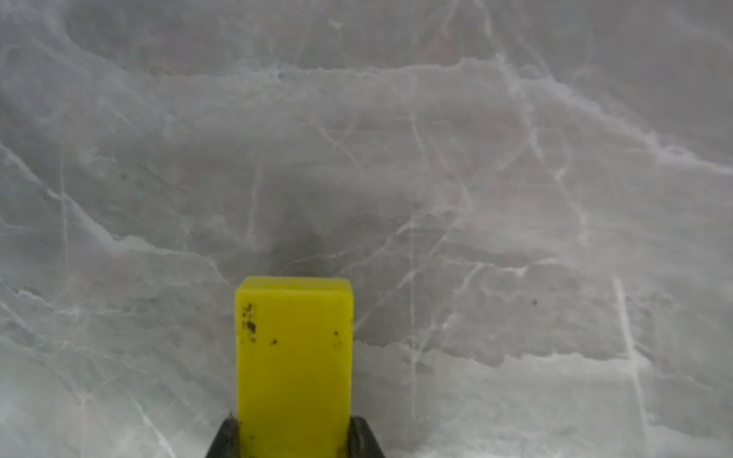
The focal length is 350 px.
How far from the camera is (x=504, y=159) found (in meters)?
0.110

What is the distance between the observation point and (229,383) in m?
0.105

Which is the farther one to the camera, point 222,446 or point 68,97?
point 68,97

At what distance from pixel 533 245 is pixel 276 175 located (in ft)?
0.255

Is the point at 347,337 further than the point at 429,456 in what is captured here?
No

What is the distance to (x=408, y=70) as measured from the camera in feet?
0.359

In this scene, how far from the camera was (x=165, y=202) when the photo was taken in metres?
0.105

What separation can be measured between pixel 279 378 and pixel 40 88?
4.95 inches

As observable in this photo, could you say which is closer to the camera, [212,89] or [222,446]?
[222,446]

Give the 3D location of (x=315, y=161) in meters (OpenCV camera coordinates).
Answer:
(-0.017, -0.020, 0.108)

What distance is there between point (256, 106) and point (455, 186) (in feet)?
0.215

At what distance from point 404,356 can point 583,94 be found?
0.086 meters

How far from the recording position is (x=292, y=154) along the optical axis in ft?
0.352

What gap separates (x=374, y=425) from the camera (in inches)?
4.21

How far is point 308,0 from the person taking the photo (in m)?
0.109

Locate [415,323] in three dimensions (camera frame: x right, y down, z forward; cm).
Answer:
(1.3, 2.7, 10.8)

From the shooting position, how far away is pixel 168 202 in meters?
0.105

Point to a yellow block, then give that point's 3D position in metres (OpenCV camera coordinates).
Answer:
(295, 346), at (-0.018, 0.027, 0.081)
